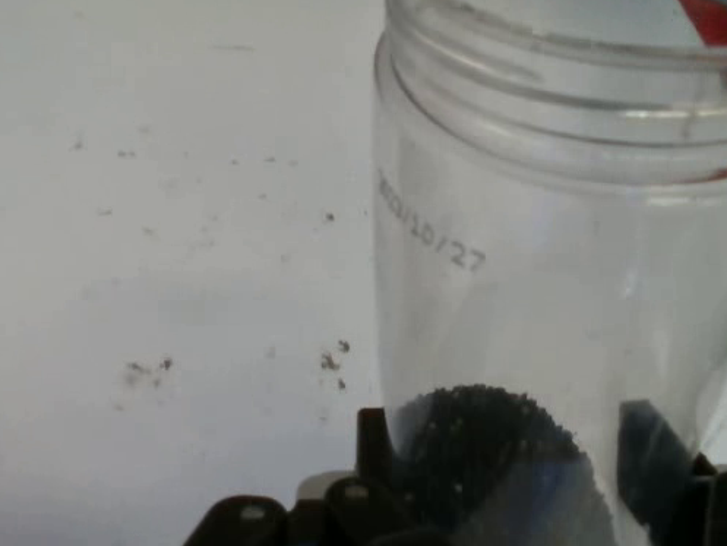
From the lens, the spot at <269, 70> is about 0.516 meters away.
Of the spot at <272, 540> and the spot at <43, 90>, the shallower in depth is the spot at <272, 540>.
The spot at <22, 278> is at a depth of 0.373 meters.
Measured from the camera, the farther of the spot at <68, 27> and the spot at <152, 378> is the spot at <68, 27>.
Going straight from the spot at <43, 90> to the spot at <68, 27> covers 0.075 meters.
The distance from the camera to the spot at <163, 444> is 0.309 meters.
